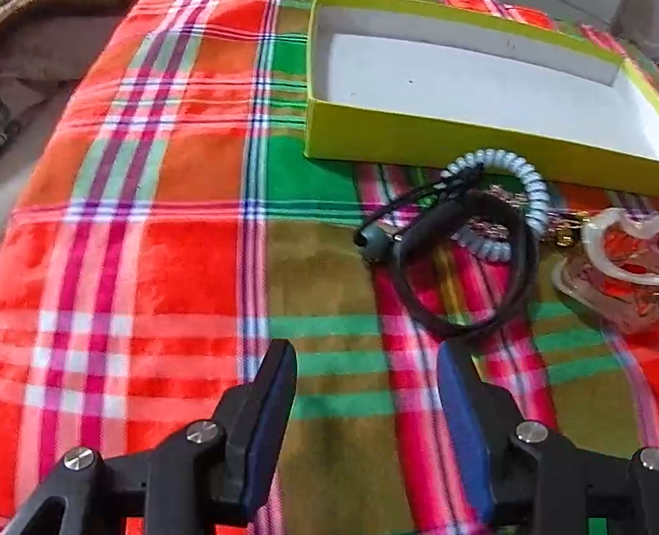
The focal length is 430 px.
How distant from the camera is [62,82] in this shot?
1.199 ft

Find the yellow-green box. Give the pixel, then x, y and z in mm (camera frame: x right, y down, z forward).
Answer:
(427, 141), at (47, -60, 195)

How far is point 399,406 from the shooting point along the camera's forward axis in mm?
144

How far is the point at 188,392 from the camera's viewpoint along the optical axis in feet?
0.45

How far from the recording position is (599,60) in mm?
287

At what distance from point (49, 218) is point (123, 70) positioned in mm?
122

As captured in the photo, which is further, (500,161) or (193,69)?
(193,69)

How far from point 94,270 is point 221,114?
0.363 ft

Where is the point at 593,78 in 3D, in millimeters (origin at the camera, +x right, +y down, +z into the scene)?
(234, -167, 301)

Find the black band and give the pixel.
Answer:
(464,276)

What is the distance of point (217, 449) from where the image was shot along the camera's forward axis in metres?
0.08

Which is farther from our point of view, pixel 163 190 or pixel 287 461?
pixel 163 190

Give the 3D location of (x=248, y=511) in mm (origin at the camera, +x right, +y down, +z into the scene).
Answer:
(-15, 44, 68)

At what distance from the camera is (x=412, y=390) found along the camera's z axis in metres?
0.15

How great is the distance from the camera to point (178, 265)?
164 millimetres

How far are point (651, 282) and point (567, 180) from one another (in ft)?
0.31

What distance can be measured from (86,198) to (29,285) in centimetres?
5.0

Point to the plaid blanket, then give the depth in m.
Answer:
[148,193], 0.181 m

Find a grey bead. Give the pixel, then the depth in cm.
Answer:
[374,244], 16.7 cm

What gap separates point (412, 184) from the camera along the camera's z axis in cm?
20.5

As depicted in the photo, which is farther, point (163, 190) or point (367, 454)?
point (163, 190)
